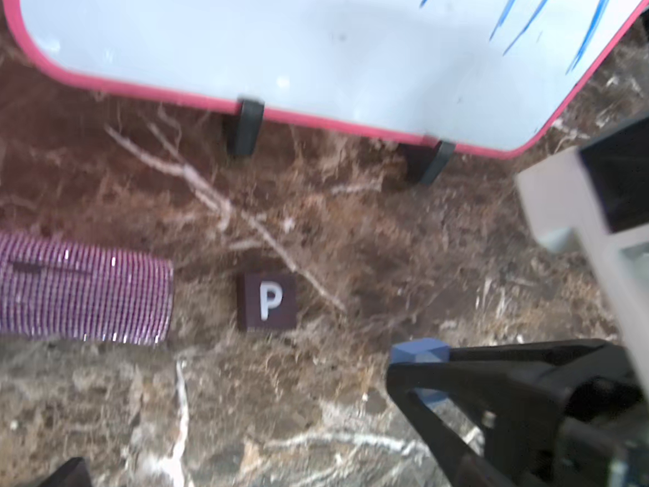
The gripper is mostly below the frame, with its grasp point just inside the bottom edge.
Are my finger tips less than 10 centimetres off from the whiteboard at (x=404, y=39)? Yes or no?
No

